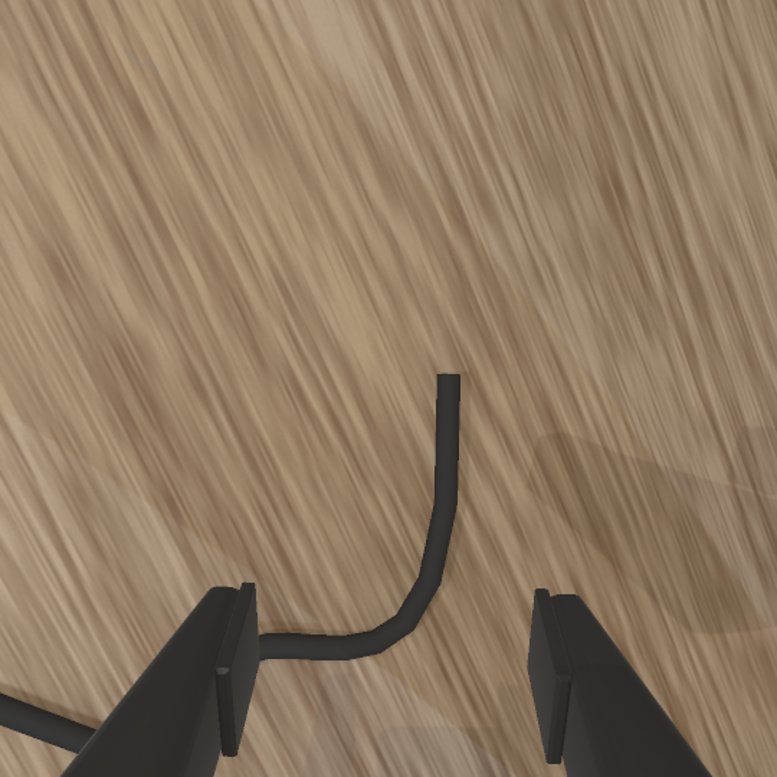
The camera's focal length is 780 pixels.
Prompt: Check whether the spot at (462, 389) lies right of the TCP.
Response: Yes.

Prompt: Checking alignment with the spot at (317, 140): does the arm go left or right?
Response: Left.

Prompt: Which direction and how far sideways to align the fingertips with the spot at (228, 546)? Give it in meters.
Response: Left 0.044 meters.

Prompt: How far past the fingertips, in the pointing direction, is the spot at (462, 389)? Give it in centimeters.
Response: 11.0 centimeters.

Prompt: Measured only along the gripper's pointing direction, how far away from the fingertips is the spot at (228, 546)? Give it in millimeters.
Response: 81 millimeters.

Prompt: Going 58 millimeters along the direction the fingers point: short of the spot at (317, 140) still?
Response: Yes.

